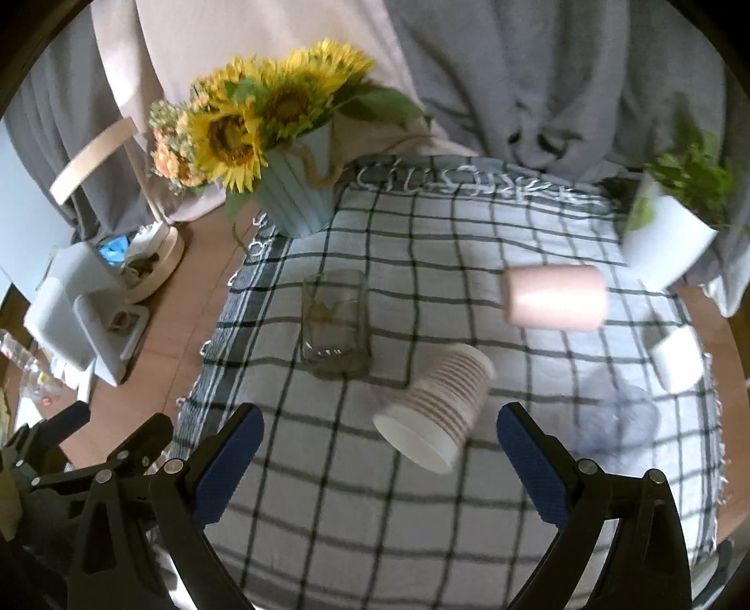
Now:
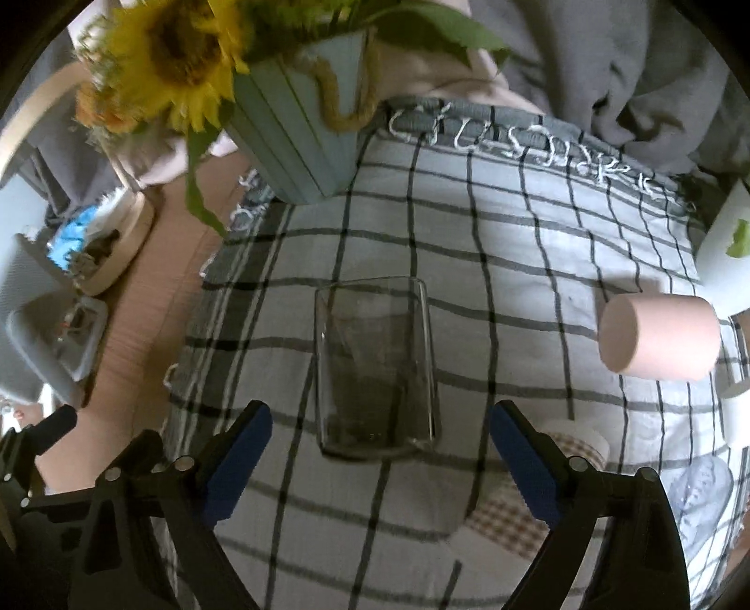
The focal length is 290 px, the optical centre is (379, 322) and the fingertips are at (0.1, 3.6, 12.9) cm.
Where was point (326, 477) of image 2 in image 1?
[307, 395]
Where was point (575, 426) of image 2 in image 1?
[464, 348]
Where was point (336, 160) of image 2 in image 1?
[319, 207]
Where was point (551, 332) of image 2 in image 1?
[460, 305]
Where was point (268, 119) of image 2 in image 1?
[276, 184]
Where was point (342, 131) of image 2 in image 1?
[322, 188]
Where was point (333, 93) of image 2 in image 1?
[313, 166]
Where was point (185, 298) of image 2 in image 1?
[216, 300]
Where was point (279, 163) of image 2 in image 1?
[282, 210]
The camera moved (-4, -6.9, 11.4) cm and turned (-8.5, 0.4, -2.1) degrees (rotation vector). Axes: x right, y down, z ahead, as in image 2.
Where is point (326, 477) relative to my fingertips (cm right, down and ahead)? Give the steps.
Match in image 1: (307, 395)
Lens distortion: too large to triangulate
Estimated depth ≈ 16.2 cm
Right of the camera ≈ -3.4 cm
Down from the camera ≈ 9.8 cm
From the fingertips = (right, down, depth) - fingertips = (-3.4, 9.8, 16.2) - (0.1, 3.6, 12.9) = (-3.5, 6.2, 3.3) cm
Is that point where the fingertips would close? no
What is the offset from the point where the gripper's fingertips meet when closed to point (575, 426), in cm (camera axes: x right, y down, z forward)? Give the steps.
Match in image 1: (464, 348)
Lens distortion: too large to triangulate
Estimated depth ≈ 12.2 cm
Right of the camera ≈ 10.5 cm
Down from the camera ≈ 5.6 cm
From the fingertips = (right, down, depth) - fingertips = (10.5, 5.6, 12.2) - (0.1, 3.6, 12.9) = (10.4, 2.0, -0.7) cm
Is that point where the fingertips would close? no
